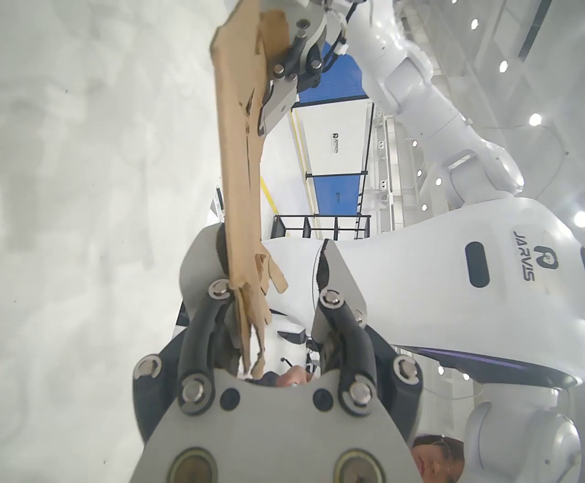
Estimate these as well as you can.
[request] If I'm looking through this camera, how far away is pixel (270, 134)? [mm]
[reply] 2403 mm
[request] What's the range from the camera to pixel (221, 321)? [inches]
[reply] 3.2 in
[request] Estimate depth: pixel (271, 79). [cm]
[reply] 18.4 cm
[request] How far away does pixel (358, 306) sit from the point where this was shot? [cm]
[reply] 9.1 cm
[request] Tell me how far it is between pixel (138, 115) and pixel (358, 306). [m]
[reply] 0.334 m
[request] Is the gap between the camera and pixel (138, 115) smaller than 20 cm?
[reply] nope
